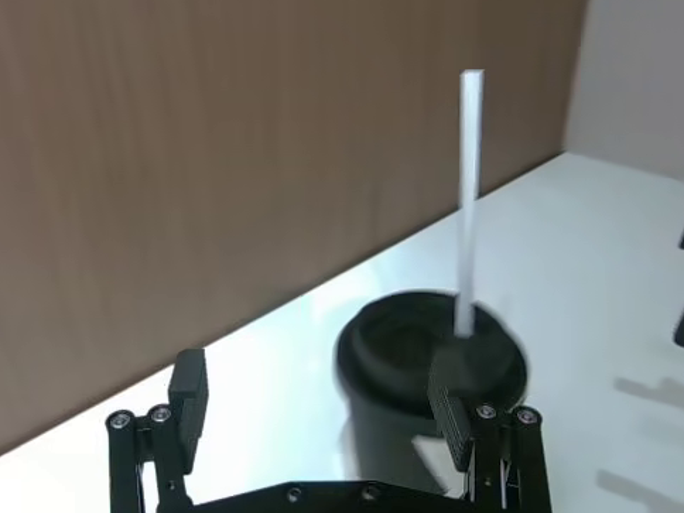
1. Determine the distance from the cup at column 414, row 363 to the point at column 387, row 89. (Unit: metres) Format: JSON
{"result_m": 0.299}
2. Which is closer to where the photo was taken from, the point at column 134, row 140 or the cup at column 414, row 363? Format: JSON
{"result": "cup at column 414, row 363"}
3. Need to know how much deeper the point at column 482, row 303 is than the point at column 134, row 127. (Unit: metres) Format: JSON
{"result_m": 0.161}
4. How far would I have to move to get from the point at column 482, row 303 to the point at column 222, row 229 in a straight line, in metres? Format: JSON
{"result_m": 0.228}
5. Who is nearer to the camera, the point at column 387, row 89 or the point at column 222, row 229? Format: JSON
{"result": "point at column 222, row 229"}
